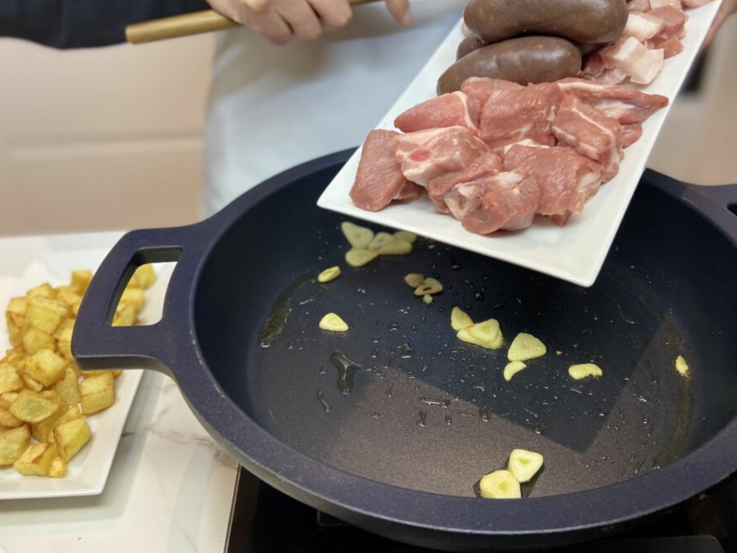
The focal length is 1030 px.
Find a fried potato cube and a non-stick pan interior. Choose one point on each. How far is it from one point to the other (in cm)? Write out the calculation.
Fried potato cube: at (34, 406), depth ≈ 58.6 cm
Non-stick pan interior: at (459, 386), depth ≈ 58.6 cm
Offset across the image ≈ 24.1 cm
Depth offset = 58.6 − 58.6 = 0.0 cm
Distance = √(offset across the image² + depth offset²) = √(24.1² + 0.0²) = 24.1 cm
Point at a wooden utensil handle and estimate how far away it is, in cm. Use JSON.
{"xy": [221, 21], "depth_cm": 69.2}
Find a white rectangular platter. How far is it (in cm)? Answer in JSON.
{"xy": [543, 235], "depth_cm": 56.2}
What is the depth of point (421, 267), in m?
0.671
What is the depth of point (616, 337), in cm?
60.9
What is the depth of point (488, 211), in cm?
55.9
